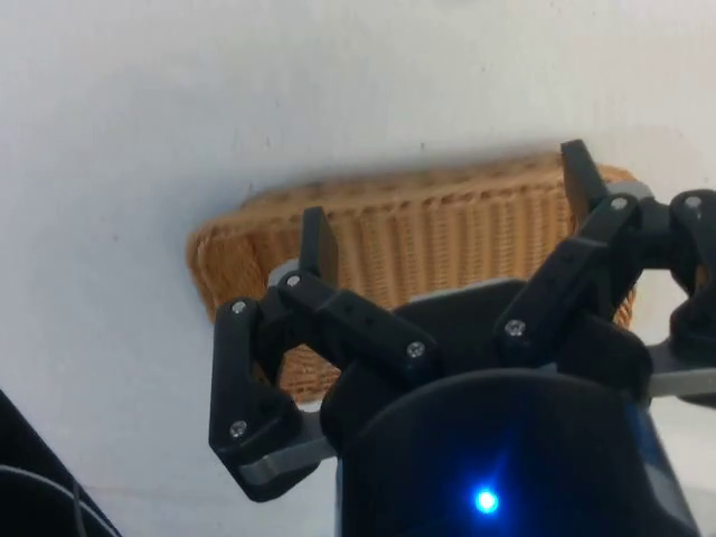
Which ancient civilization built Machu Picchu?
The Inca
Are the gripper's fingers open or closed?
Open
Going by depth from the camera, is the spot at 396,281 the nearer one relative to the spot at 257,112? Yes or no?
no
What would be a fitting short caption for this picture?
Robot gripper above a wicker basket
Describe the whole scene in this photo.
A black robotic gripper with jointed fingers reaches over a brown woven wicker basket on a white surface. A bright blue light glows on the gripper's body, and a dark area with a thin pale cable shows in the lower left corner.
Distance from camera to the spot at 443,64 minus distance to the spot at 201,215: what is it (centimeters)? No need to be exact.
around -8 cm
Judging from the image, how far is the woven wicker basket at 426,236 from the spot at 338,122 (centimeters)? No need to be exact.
around 11 cm
